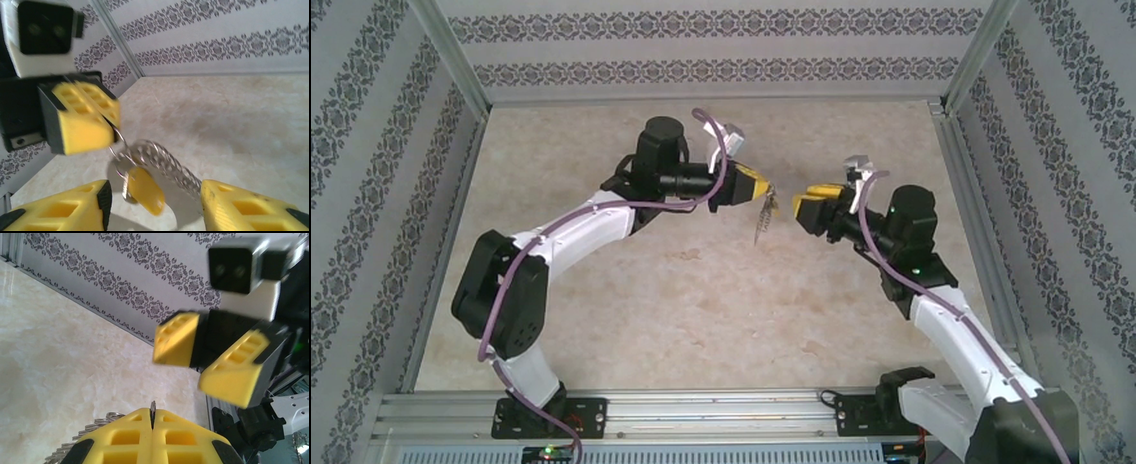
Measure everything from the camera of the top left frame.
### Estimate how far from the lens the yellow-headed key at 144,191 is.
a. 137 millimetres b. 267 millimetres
a. 137 millimetres

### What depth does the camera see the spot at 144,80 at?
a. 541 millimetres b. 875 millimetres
b. 875 millimetres

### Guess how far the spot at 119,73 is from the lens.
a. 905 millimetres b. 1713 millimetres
a. 905 millimetres

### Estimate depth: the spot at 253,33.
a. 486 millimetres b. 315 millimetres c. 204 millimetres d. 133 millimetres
a. 486 millimetres

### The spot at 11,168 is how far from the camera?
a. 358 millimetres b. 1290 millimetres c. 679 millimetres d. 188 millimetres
c. 679 millimetres

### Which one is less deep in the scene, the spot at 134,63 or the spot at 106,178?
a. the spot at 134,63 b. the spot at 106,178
b. the spot at 106,178

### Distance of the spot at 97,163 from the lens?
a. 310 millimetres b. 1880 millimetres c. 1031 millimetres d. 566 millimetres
d. 566 millimetres

